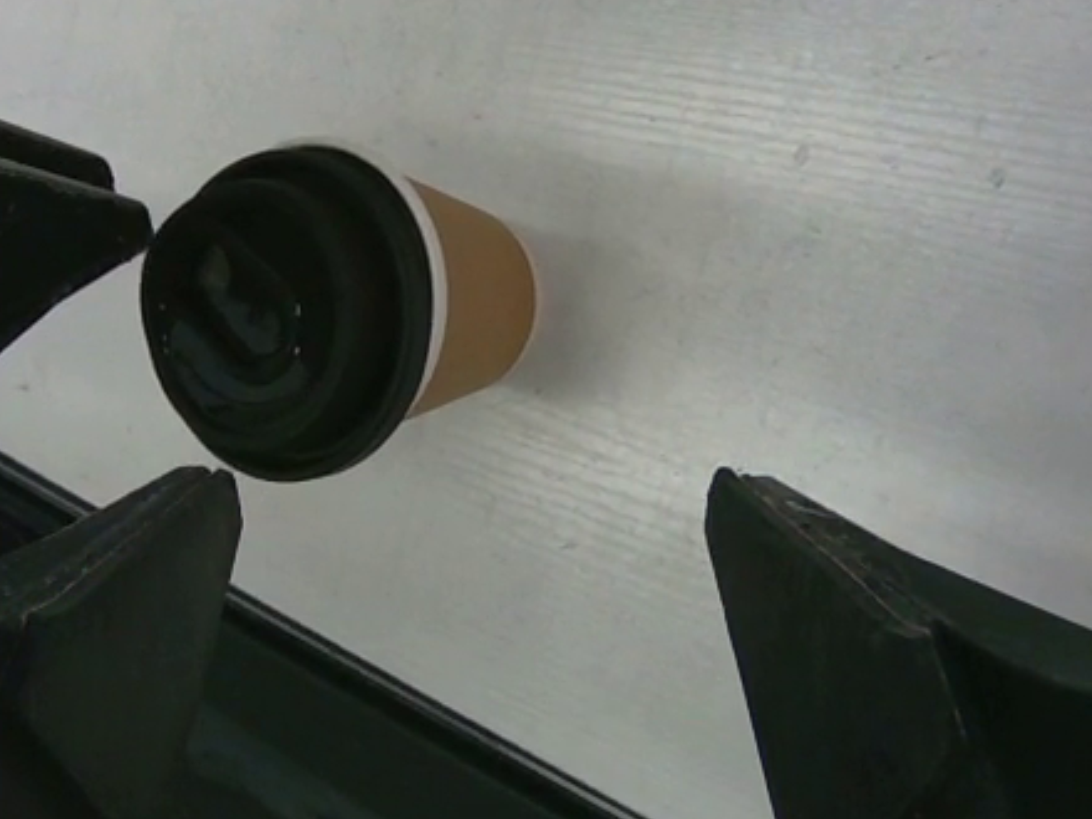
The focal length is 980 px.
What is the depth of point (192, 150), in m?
0.414
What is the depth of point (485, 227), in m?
0.301
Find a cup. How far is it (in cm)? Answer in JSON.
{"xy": [333, 299], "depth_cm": 23.8}
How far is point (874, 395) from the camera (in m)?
0.282
